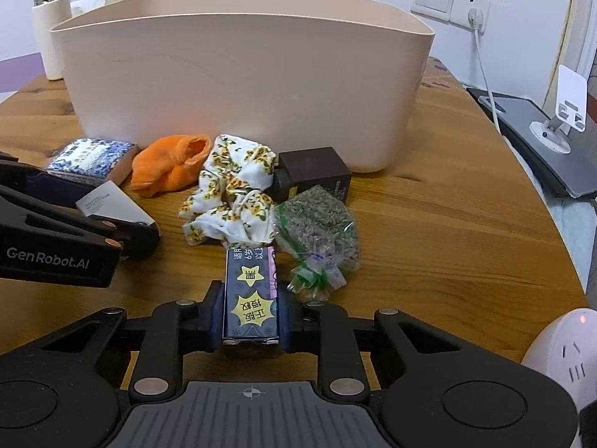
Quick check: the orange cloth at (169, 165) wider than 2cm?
yes
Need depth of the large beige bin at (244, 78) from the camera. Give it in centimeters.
I'd say 19.5cm.
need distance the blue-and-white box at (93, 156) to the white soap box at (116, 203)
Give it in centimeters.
The distance is about 6.9cm.
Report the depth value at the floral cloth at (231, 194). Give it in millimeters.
The camera is 203mm from the floral cloth at (231, 194).
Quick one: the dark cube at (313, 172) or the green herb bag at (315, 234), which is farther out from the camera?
The dark cube, by depth.
